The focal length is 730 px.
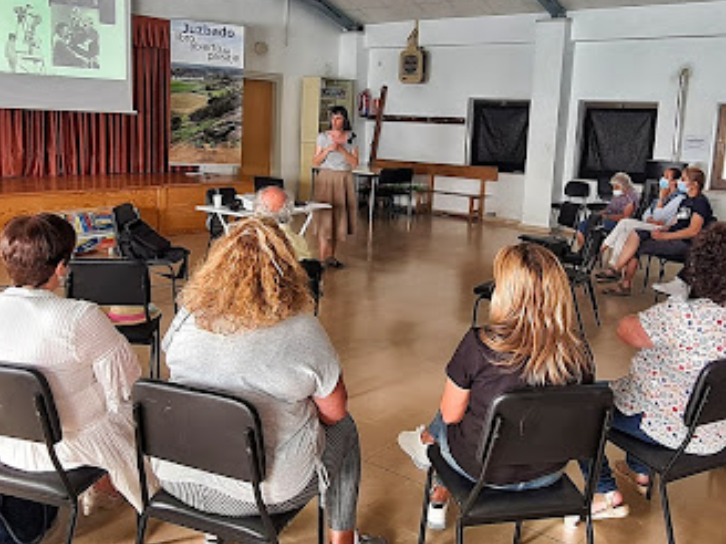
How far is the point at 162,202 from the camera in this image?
26.0 feet

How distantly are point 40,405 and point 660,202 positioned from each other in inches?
238

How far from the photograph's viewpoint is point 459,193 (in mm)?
10866

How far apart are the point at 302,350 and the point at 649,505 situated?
67.2 inches

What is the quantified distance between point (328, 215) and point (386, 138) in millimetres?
5184

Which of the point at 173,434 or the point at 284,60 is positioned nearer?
the point at 173,434

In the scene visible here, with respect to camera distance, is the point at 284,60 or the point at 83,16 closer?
the point at 83,16

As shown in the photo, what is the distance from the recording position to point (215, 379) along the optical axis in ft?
5.94

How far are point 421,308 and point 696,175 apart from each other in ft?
8.05

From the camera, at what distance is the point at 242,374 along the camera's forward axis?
1.80 meters

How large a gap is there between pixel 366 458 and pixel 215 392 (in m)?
1.51

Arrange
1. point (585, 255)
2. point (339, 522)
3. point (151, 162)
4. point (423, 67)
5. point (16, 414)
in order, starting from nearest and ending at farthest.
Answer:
point (16, 414) → point (339, 522) → point (585, 255) → point (151, 162) → point (423, 67)

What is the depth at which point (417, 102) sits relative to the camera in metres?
11.1

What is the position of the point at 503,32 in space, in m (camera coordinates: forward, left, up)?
(10.14, -1.83, 3.23)

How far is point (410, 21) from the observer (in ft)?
35.3

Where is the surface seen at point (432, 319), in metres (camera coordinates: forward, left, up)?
(5.26, -0.46, -0.33)

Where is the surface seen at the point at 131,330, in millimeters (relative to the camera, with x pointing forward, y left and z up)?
(3228, 1052, -269)

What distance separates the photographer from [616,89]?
9482 mm

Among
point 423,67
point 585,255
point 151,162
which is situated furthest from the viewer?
point 423,67

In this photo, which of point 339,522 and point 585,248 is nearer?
point 339,522

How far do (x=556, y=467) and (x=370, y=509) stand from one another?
78 centimetres

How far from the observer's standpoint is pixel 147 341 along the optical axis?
3.28 meters

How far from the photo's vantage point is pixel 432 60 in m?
10.8
